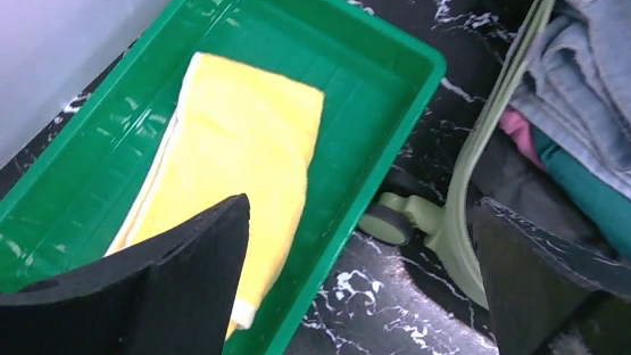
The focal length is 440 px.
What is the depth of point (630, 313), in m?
0.062
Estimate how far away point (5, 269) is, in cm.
35.8
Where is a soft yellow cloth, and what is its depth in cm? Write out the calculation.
Pixel: (241, 132)
Endpoints: (155, 160), (298, 222)
Apparent size = sqrt((298 - 155)**2 + (222 - 160)**2) = 156 px
Actual size ~ 14.5 cm
Depth = focal length * actual size / apparent size = 440 * 14.5 / 156 = 40.9 cm
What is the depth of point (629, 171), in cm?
35.7
